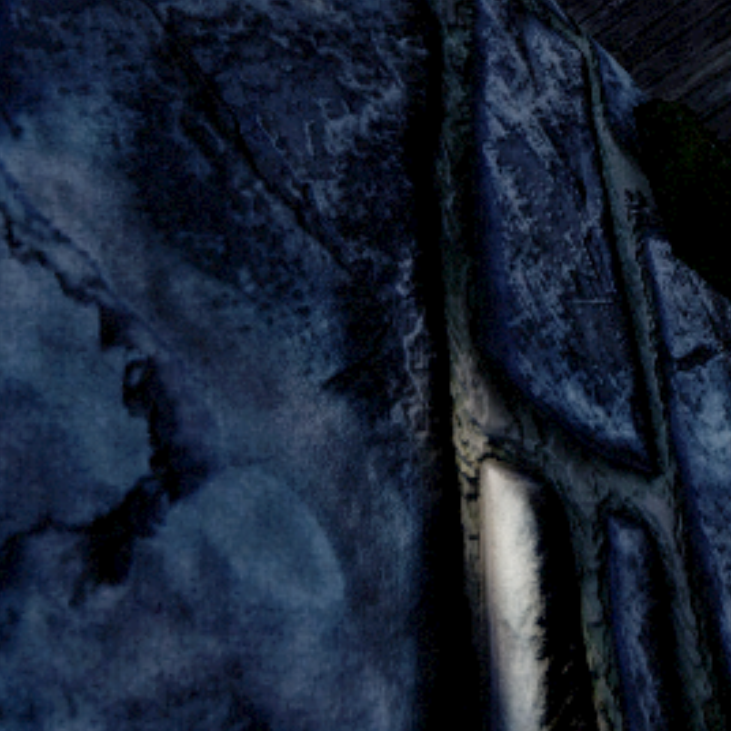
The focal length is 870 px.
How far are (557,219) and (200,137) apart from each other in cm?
70

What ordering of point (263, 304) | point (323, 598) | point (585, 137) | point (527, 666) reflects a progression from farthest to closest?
point (585, 137) > point (527, 666) > point (263, 304) > point (323, 598)

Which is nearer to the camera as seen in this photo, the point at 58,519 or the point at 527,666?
the point at 58,519

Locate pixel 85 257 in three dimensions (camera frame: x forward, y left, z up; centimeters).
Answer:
(80, 23, 10)

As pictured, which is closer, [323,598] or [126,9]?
[323,598]

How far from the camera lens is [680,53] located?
3322 millimetres

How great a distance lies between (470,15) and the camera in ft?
5.04

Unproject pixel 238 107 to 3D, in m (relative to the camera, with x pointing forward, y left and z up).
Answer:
(1.00, 0.14, 0.30)

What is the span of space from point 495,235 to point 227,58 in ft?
1.53

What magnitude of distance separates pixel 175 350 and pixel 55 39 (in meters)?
0.33

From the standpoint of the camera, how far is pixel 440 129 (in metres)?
1.29

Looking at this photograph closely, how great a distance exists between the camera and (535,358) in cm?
122

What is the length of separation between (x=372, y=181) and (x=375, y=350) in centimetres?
25

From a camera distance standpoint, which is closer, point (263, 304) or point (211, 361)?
point (211, 361)

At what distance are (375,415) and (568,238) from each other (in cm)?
64

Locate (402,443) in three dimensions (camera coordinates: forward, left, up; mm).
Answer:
(971, -46, -75)

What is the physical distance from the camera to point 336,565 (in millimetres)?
854

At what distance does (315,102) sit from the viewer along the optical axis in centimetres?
110

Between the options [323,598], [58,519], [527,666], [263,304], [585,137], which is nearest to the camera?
[58,519]

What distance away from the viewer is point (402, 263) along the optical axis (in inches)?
43.0

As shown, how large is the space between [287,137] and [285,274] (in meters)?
0.19

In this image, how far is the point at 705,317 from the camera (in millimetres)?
1722

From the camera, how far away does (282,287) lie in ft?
3.08
